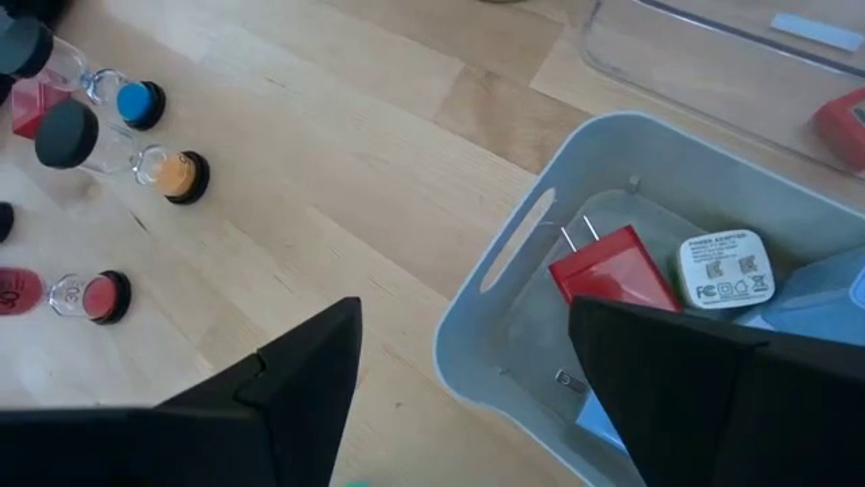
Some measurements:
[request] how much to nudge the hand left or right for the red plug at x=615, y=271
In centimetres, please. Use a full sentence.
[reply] The side-to-side move that centers the gripper on the red plug at x=615, y=271 is 7.9 centimetres to the right.
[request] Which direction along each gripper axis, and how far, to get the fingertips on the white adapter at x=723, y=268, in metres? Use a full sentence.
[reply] The fingertips will meet the white adapter at x=723, y=268 after a gripper-frame move of 0.115 metres to the right, 0.020 metres down and 0.076 metres forward.
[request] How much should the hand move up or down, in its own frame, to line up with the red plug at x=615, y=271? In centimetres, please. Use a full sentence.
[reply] The up/down move of the end effector in its own frame that lines it up with the red plug at x=615, y=271 is 3.2 centimetres down.
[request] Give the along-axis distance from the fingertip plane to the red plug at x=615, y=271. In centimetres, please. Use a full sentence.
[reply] Measured along the approach axis, the fingertips are short of the red plug at x=615, y=271 by 9.9 centimetres.
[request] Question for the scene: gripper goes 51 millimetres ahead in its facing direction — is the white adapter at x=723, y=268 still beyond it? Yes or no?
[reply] yes
